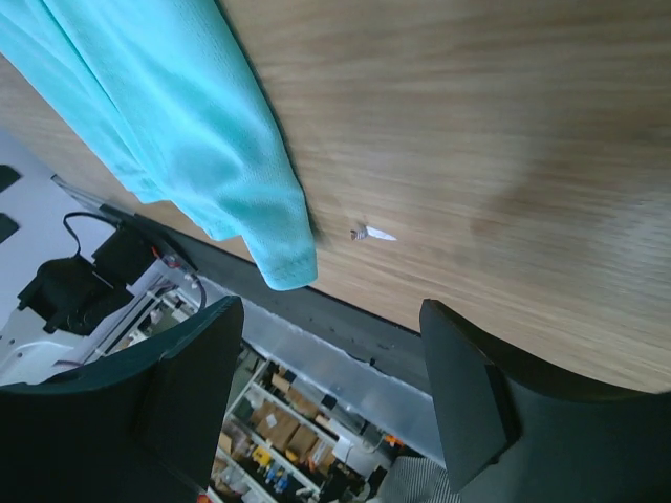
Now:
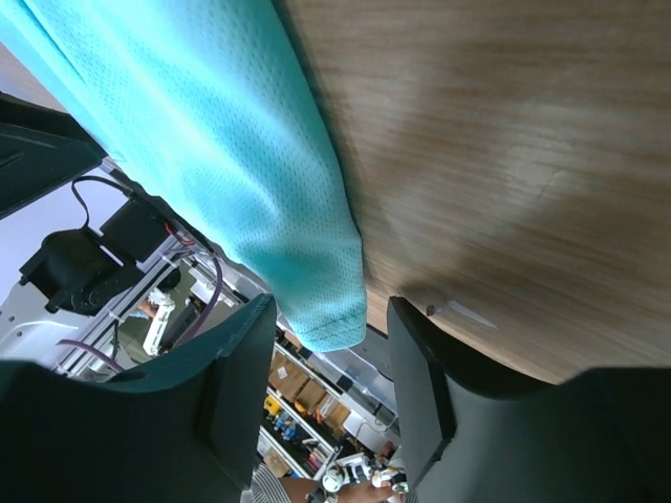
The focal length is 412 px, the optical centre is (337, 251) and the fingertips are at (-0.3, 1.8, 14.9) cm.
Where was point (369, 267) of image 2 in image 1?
[313, 220]
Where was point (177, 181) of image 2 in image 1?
[171, 166]
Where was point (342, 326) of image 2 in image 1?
[298, 267]
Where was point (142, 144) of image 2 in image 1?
[146, 140]
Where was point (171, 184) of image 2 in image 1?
[166, 170]
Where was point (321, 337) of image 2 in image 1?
[282, 277]
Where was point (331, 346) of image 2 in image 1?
[292, 284]
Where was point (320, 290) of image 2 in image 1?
[277, 232]
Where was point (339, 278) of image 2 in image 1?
[290, 222]
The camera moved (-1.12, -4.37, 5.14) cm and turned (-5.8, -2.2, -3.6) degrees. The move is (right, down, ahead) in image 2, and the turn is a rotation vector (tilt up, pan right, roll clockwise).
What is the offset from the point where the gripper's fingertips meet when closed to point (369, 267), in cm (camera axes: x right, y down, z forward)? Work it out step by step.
Match in image 1: (313, 220)
Lens distortion: small
Without the rotation = (313, 220) rotated by (5.8, 2.2, 3.6) degrees = (332, 177)
Shift in y = 177 - 267 = -90 px
Pixels from centre = 177 - 251 = -74 px
Depth = (focal length × move down - pixels from centre × move ahead) / shift = (412 × (-4.37) - (-74) × 5.14) / (-90) = (-1800.44 - (-380.36)) / (-90) = -1420.08 / (-90) = 15.8 cm
Right of the camera = (x - centre x) × depth / focal length = (369 - 337) × 15.8 / 412 = 1.2 cm
Down from the camera = (y - centre y) × depth / focal length = (267 - 251) × 15.8 / 412 = 0.6 cm
From the fingertips = (right, down, depth) - fingertips = (1.2, 0.6, 15.8) - (-0.3, 1.8, 14.9) = (1.5, -1.2, 0.9) cm
Between the fingers? maybe
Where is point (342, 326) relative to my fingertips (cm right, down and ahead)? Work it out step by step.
Match in image 1: (298, 267)
Lens distortion: small
Without the rotation = (298, 267) rotated by (5.8, 2.2, 3.6) degrees = (314, 223)
Shift in y = 223 - 326 = -103 px
Pixels from centre = 223 - 251 = -28 px
Depth = (focal length × move down - pixels from centre × move ahead) / shift = (412 × (-4.37) - (-28) × 5.14) / (-103) = (-1800.44 - (-143.92)) / (-103) = -1656.52 / (-103) = 16.1 cm
Right of the camera = (x - centre x) × depth / focal length = (342 - 337) × 16.1 / 412 = 0.2 cm
Down from the camera = (y - centre y) × depth / focal length = (326 - 251) × 16.1 / 412 = 2.9 cm
From the fingertips = (right, down, depth) - fingertips = (0.2, 2.9, 16.1) - (-0.3, 1.8, 14.9) = (0.5, 1.1, 1.2) cm
Between the fingers? maybe
